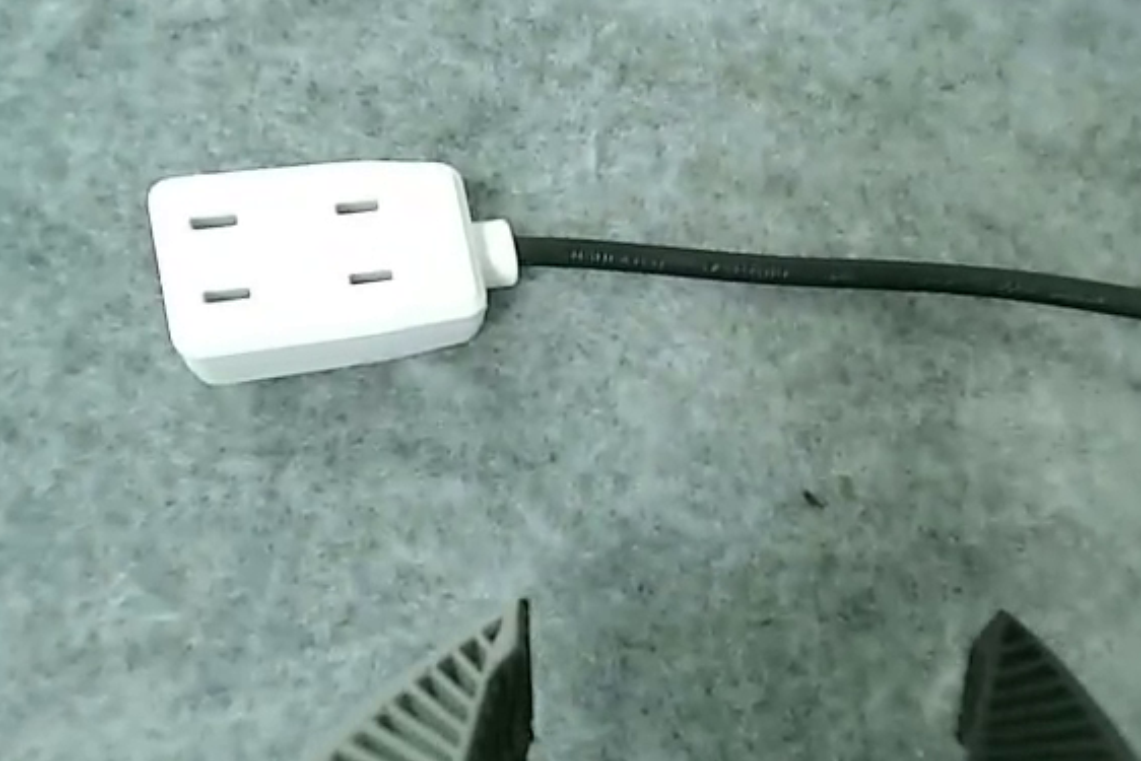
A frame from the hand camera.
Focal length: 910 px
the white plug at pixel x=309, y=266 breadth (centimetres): 3.1
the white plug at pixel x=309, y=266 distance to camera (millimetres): 143
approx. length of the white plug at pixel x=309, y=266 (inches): 2.2
